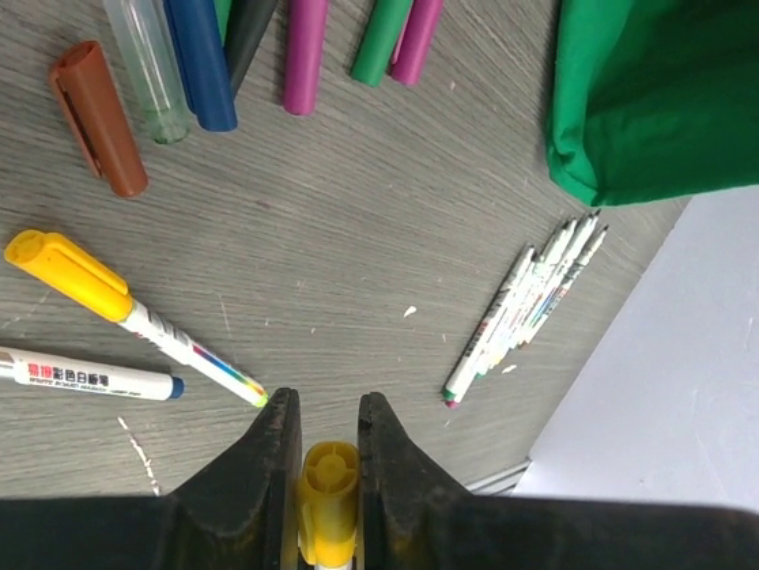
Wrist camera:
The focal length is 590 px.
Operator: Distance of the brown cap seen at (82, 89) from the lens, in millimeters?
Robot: Somewhere near 145 mm.
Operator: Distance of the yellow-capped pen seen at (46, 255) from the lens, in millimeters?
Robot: Somewhere near 161 mm.
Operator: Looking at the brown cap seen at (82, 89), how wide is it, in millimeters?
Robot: Something like 15 mm.
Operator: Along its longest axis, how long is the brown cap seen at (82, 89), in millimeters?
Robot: 40 mm end to end.
